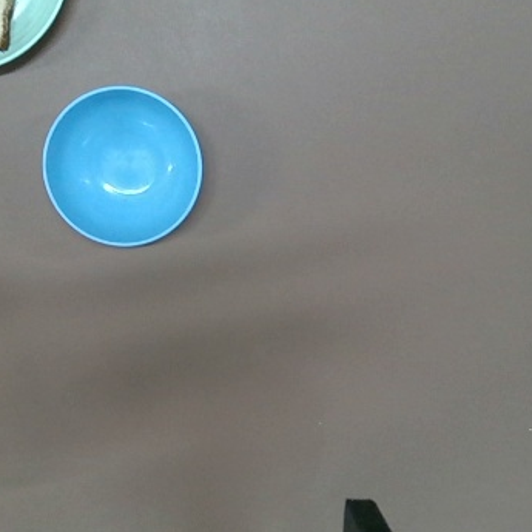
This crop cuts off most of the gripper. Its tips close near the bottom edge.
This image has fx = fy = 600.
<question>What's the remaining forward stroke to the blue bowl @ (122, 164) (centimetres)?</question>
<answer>Counting only the direction the gripper points, the blue bowl @ (122, 164) is ahead of the jaw tips by 39.9 cm.</answer>
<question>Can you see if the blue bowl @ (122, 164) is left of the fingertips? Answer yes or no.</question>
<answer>Yes.</answer>
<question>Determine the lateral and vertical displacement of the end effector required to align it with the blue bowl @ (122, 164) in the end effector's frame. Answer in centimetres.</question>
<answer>To line the gripper up with the blue bowl @ (122, 164) in its own frame, it should move 6.9 cm left and 14.0 cm up.</answer>
